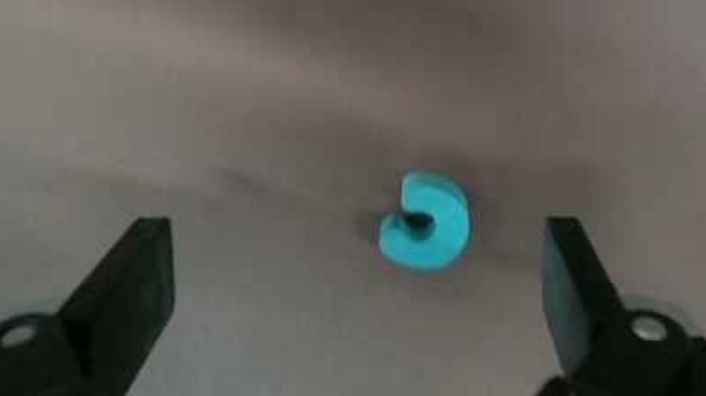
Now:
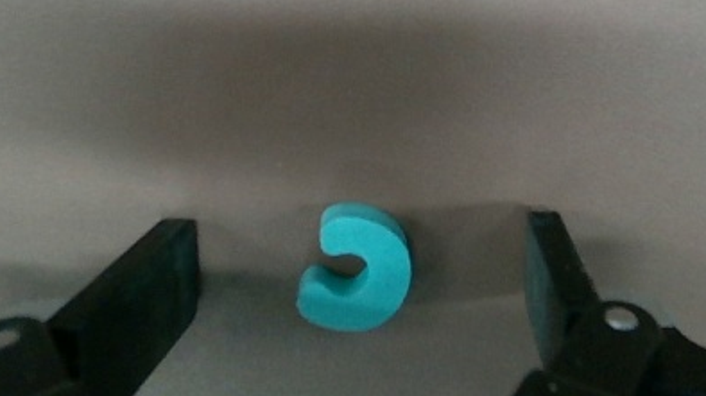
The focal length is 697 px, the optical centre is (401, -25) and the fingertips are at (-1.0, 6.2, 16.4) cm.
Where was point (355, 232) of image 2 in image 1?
[428, 197]
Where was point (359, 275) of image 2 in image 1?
[429, 226]
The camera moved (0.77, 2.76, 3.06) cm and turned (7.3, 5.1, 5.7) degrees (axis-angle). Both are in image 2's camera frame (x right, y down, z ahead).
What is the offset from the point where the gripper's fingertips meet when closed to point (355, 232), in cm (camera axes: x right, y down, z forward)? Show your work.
In image 1: (428, 197)
Lens distortion: small
Corrected for the turn = (428, 197) rotated by (-7.3, -5.1, -5.7) degrees = (393, 298)
Shift in y = 298 - 232 = 66 px
Pixels from centre = 298 - (-25) = 323 px
Depth = (focal length · move down - pixels from centre · move ahead) / shift = (697 · 2.76 - 323 · 3.06) / 66 = (1923.72 - 988.38) / 66 = 935.34 / 66 = 14.2 cm
Right of the camera = (x - centre x) · depth / focal length = (355 - 401) · 14.2 / 697 = -0.9 cm
Down from the camera = (y - centre y) · depth / focal length = (232 - (-25)) · 14.2 / 697 = 5.2 cm
Offset = (right, down, depth) - fingertips = (-0.9, 5.2, 14.2) - (-1.0, 6.2, 16.4) = (0.1, -1.0, -2.2) cm
If I closed now, would that point be between the fingertips? maybe
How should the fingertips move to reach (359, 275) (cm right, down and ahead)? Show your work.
In image 1: (429, 226)
Lens distortion: small
Corrected for the turn = (429, 226) rotated by (-7.3, -5.1, -5.7) degrees = (398, 330)
Shift in y = 330 - 275 = 55 px
Pixels from centre = 330 - (-25) = 355 px
Depth = (focal length · move down - pixels from centre · move ahead) / shift = (697 · 2.76 - 355 · 3.06) / 55 = (1923.72 - 1086.3) / 55 = 837.42 / 55 = 15.2 cm
Right of the camera = (x - centre x) · depth / focal length = (359 - 401) · 15.2 / 697 = -0.9 cm
Down from the camera = (y - centre y) · depth / focal length = (275 - (-25)) · 15.2 / 697 = 6.5 cm
Offset = (right, down, depth) - fingertips = (-0.9, 6.5, 15.2) - (-1.0, 6.2, 16.4) = (0.1, 0.3, -1.2) cm
If I closed now, would that point be between the fingertips? yes
